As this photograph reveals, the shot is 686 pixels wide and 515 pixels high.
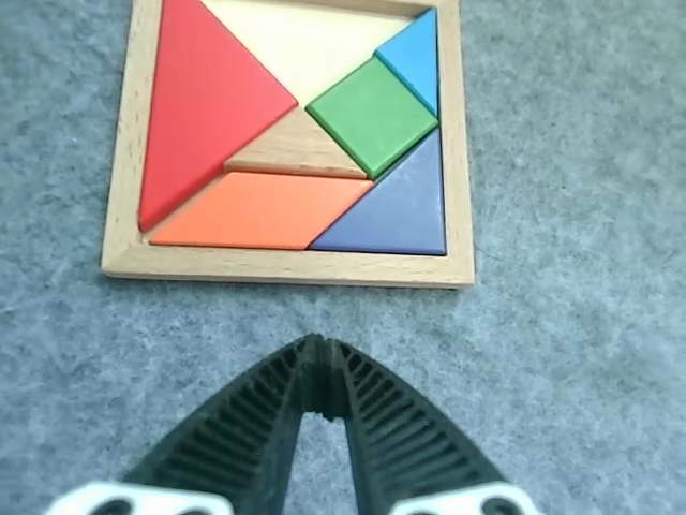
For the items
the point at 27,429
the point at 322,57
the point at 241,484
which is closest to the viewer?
the point at 241,484

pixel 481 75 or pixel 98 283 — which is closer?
pixel 98 283

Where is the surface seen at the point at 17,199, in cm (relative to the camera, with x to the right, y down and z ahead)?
(-11.0, -1.9, 15.7)

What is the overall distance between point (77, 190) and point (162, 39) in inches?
2.40

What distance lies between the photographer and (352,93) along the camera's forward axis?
0.178m

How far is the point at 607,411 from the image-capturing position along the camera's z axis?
0.588ft

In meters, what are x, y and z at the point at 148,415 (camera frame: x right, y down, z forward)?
(-0.065, 0.049, 0.150)

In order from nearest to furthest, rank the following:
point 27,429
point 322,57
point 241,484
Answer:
point 241,484, point 27,429, point 322,57

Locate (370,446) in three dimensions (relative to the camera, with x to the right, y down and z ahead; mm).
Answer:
(2, 34, 87)

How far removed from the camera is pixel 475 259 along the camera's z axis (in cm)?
18.3

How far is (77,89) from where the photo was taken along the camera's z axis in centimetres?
16.9

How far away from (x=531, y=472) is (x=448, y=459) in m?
0.104

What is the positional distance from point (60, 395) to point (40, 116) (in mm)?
93

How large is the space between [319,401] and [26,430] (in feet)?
0.309

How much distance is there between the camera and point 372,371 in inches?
4.33

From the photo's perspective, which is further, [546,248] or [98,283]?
[546,248]

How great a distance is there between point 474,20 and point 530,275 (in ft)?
0.370

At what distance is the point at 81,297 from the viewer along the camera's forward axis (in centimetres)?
15.4

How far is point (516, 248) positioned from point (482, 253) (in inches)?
0.56

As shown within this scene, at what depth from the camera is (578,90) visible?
212mm

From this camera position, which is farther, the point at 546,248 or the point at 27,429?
the point at 546,248

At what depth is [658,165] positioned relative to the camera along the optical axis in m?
0.210

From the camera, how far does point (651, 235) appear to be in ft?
0.658
